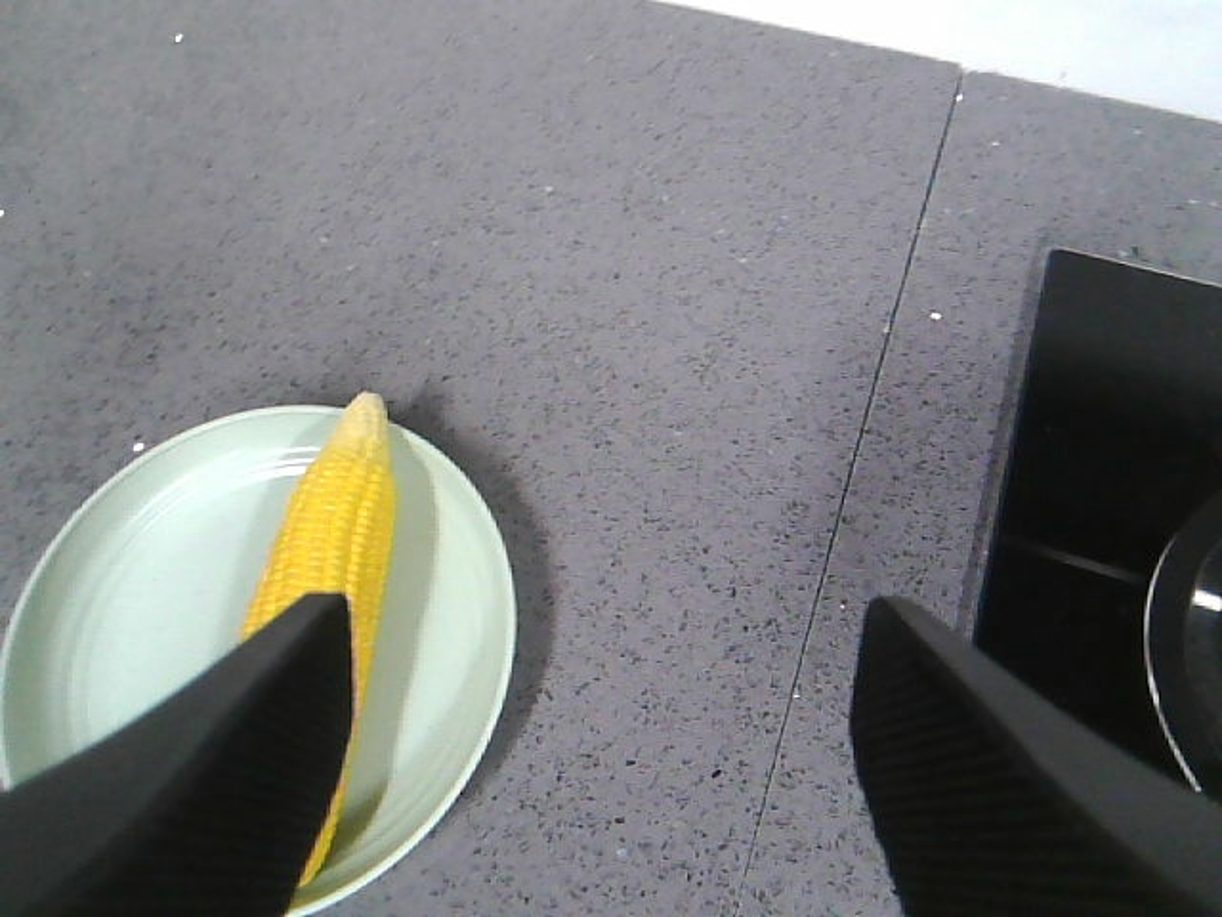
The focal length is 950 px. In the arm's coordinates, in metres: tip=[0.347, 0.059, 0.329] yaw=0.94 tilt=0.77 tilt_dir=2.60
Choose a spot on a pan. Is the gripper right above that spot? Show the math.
Pan: pixel (1188, 660)
Going straight down, the gripper lands at: (654, 772)
Error right in the image ≈ 0.197 m
Error up in the image ≈ 0.041 m
Image right, in the arm's axes = (cos(yaw), sin(yaw)) = (cos(0.94), sin(0.94)) = (0.590, 0.808)
Image up, in the arm's axes = (-sin(yaw), cos(yaw)) = (-0.808, 0.590)
Move = error right × image right + error up × image up = 0.197 × (0.590, 0.808) + 0.041 × (-0.808, 0.590) = (0.083, 0.183) m
Target = tip + move = (0.347, 0.059) + (0.083, 0.183) = (0.430, 0.242) m
Distance to move = √(0.083² + 0.183²) = 0.201 m
Lined up (within 0.02 m)? 0.201 ≥ 0.02, so no
